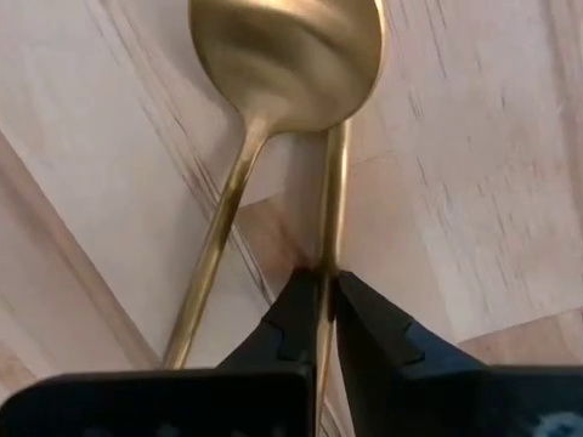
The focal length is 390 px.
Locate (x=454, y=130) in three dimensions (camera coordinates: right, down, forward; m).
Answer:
(0.033, -0.018, 0.080)

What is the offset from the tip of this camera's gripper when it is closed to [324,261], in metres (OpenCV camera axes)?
(-0.004, -0.009, -0.019)

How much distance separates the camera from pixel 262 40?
0.071 meters

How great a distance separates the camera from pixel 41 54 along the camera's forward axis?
76 millimetres

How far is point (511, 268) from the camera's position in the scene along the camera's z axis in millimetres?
93

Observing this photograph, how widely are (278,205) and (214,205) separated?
14mm

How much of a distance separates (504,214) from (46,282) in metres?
0.109

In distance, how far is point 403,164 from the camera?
8.3 cm

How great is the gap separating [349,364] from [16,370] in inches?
3.64

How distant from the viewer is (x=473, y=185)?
0.277ft

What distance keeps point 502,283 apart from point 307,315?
0.051m

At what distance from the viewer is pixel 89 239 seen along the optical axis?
9.2 cm

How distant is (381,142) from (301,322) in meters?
0.039

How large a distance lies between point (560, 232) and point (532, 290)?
0.053ft

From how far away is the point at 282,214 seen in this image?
0.281 feet

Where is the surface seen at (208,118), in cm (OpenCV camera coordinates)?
(-1.6, -2.0, 7.8)

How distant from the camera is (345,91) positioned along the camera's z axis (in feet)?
0.241

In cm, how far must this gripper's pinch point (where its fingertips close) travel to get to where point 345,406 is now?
3.5

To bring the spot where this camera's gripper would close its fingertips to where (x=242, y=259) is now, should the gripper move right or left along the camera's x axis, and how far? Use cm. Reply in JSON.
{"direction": "left", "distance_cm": 2.3}

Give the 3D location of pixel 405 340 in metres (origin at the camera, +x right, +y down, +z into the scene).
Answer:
(0.019, 0.021, 0.067)

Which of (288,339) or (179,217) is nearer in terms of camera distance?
(288,339)

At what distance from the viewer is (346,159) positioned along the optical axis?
8.0 centimetres

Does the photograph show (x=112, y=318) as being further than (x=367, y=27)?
Yes

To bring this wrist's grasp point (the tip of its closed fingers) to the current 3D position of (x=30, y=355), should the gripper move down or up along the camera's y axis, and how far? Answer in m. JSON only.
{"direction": "down", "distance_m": 0.018}
